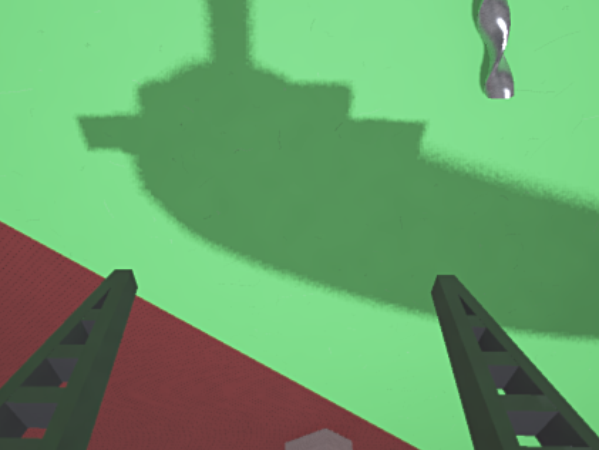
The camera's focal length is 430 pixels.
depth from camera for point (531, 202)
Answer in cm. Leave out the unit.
23
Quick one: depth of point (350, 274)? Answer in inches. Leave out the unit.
11
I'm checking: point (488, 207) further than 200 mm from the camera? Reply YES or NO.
YES
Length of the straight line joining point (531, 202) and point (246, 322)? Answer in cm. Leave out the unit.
19
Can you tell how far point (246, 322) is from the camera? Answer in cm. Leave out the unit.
30
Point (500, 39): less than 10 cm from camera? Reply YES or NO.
NO
